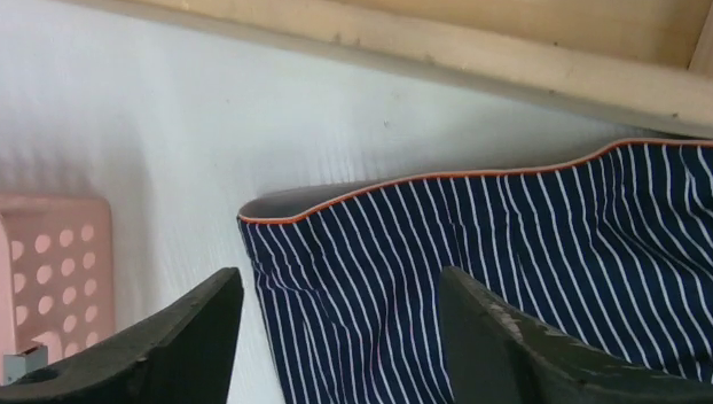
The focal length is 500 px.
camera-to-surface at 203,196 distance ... 10.4 inches.
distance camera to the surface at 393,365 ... 9.6 inches.
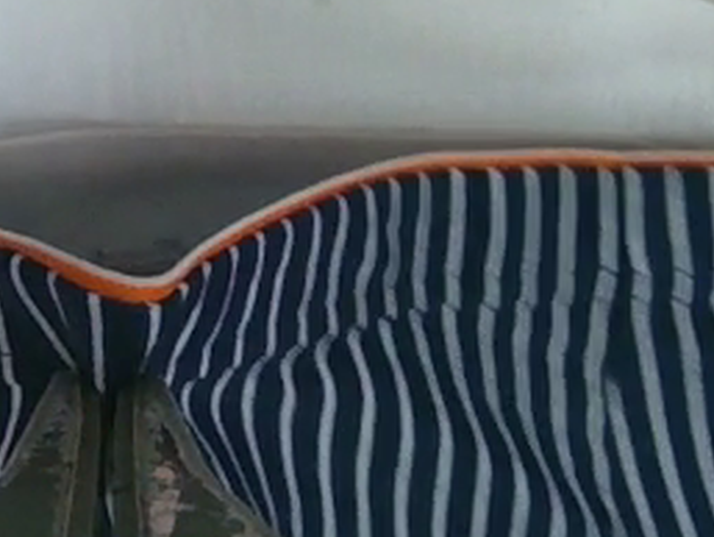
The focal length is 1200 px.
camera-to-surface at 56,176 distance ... 7.5 inches.
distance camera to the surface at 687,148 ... 8.6 inches.
